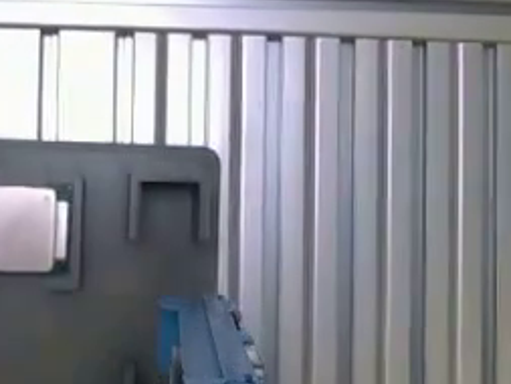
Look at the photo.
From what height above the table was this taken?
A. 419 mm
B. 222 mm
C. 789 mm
A
